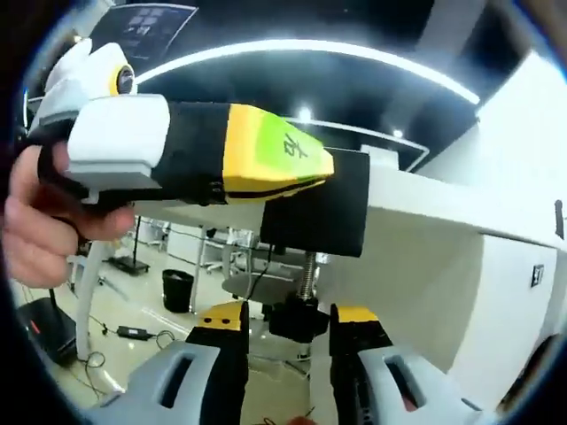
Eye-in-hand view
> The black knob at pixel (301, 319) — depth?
9.3cm from the camera.
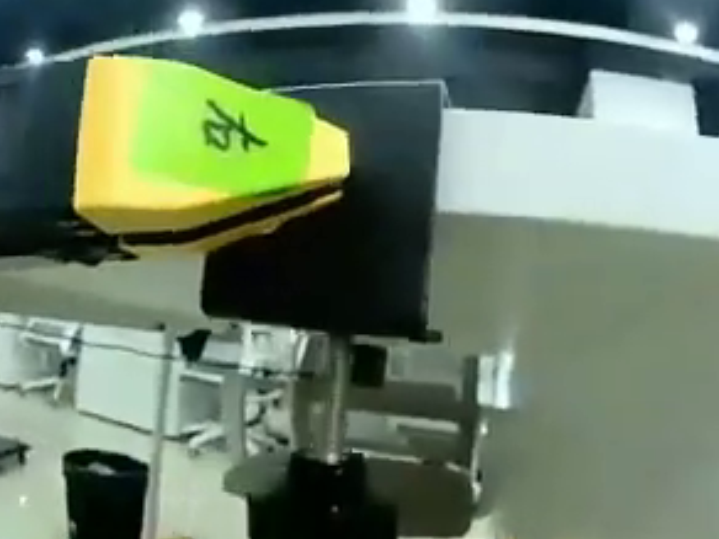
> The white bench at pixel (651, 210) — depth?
9.5cm from the camera.
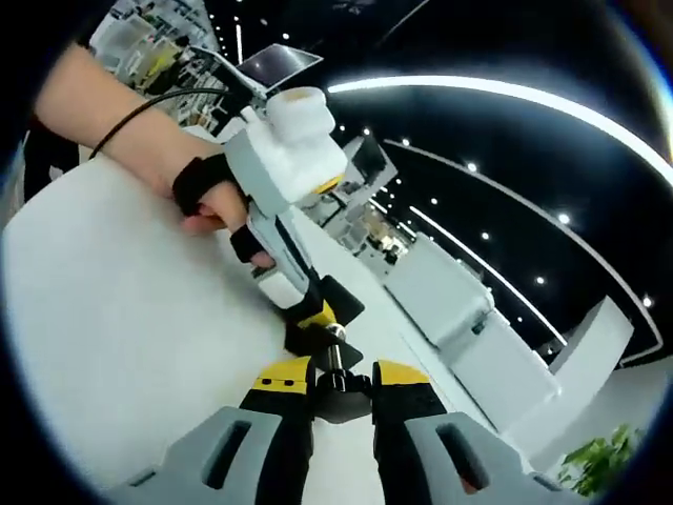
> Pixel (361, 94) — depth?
337.4cm from the camera.
